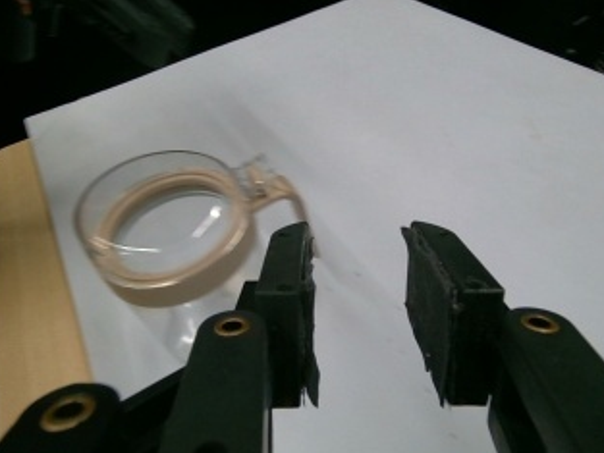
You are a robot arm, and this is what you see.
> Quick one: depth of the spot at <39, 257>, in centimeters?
33.6cm
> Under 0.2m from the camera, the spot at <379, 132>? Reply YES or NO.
NO
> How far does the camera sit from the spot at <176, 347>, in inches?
10.5in
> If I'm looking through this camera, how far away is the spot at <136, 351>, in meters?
0.269m
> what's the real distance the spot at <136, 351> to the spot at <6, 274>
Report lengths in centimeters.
14.2cm
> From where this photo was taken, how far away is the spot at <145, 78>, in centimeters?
49.9cm
